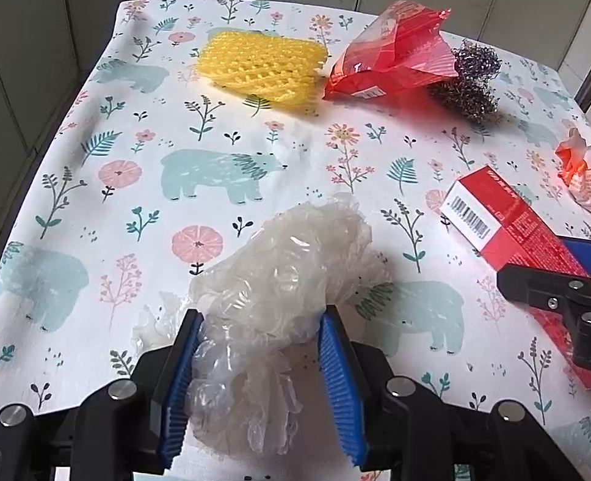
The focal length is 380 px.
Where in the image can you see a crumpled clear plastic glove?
(283, 280)

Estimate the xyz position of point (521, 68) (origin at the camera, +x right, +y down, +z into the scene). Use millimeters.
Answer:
(275, -199, 356)

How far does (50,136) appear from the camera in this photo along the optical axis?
77.3 centimetres

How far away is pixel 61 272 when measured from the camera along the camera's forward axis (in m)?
0.140

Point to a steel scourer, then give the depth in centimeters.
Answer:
(470,84), 23.6 centimeters

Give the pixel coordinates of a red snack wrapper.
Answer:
(387,60)

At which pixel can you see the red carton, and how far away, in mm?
[510,230], 168 mm

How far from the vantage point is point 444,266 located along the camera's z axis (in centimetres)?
18.1

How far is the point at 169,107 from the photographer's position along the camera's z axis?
217 millimetres

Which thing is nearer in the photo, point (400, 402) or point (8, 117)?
point (400, 402)

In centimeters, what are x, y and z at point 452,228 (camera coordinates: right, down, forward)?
(8.8, -0.6, 19.7)

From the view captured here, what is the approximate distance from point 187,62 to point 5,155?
0.621m

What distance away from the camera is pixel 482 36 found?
0.904 metres

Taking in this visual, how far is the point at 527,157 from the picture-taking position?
0.259 metres

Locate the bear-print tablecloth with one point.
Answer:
[143, 151]

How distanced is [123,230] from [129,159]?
4.7 cm

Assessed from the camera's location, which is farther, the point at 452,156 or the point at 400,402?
the point at 452,156

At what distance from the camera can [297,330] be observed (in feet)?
0.366

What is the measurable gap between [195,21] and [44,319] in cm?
28.1

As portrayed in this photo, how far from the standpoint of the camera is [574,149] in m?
0.226

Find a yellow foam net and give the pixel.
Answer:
[262, 69]

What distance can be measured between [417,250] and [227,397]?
12.6cm
